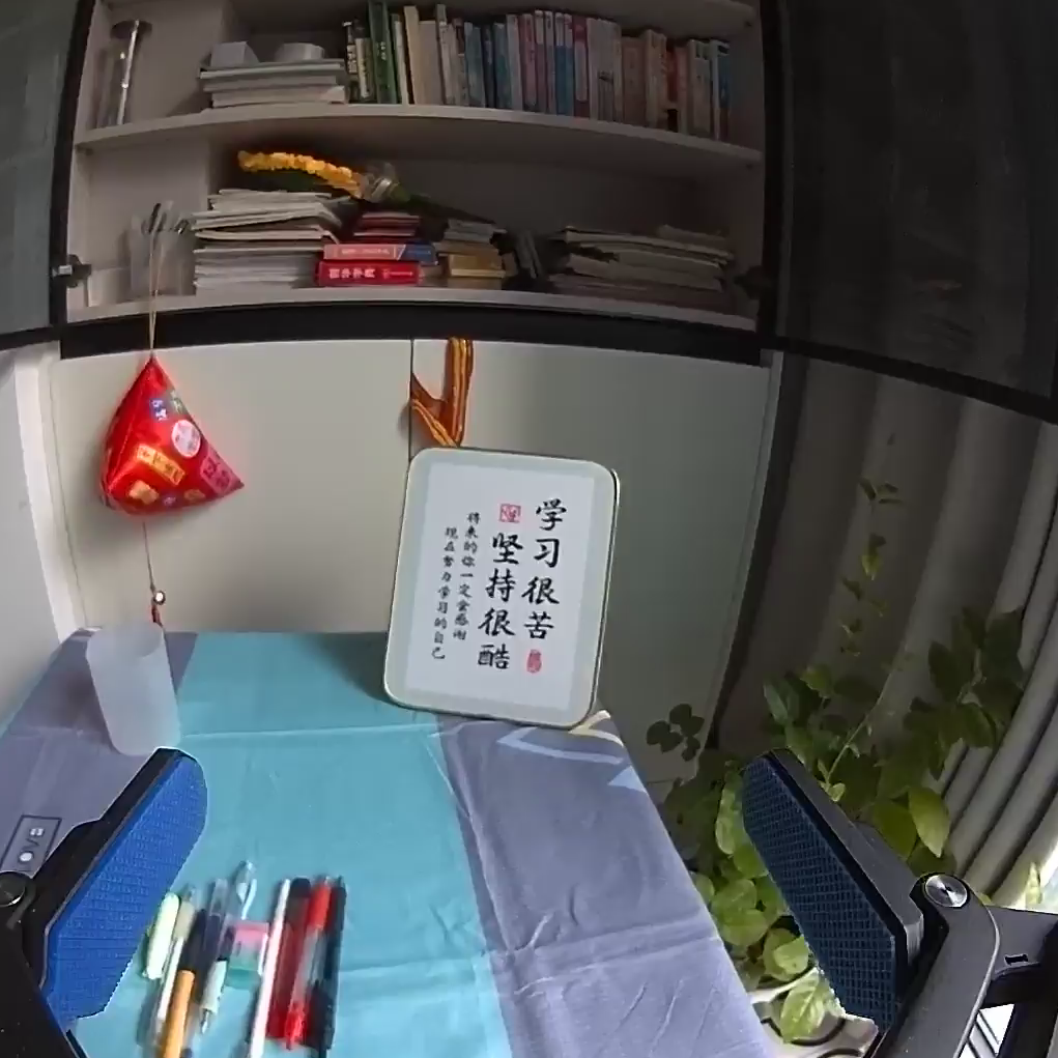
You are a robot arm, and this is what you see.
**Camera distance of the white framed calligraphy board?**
56.7cm

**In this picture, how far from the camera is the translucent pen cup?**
48.8cm

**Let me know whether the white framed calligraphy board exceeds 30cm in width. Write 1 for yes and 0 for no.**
0

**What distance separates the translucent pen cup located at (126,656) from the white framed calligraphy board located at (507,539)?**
35.2cm

